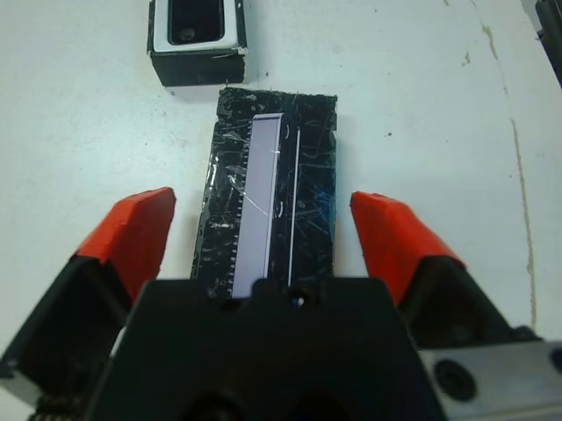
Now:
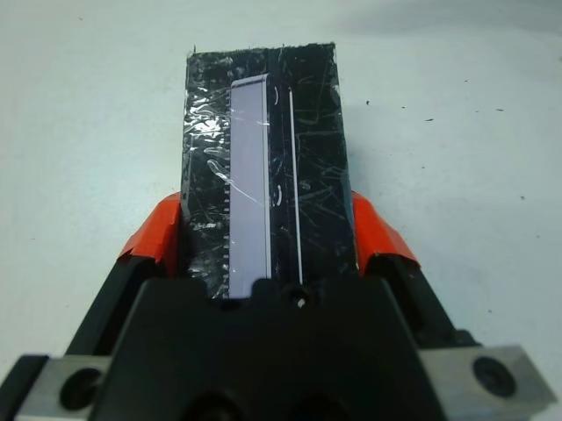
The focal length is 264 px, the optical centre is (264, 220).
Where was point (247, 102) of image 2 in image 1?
moved
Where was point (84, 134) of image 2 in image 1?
out of view
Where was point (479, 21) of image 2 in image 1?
out of view
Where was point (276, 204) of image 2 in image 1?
moved
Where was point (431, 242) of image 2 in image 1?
[312, 30]
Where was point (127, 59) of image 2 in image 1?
out of view
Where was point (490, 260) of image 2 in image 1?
[346, 40]
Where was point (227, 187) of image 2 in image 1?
moved
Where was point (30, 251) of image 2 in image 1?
[36, 44]
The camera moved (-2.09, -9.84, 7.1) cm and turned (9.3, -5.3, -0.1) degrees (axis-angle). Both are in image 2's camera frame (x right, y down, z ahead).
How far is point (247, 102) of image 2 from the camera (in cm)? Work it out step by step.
Match in image 1: it moved, so can't triangulate
Depth by eye ≈ 10.7 cm
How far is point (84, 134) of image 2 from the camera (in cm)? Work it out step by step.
Match in image 1: out of view, so can't triangulate
Depth by eye ≈ 14.8 cm
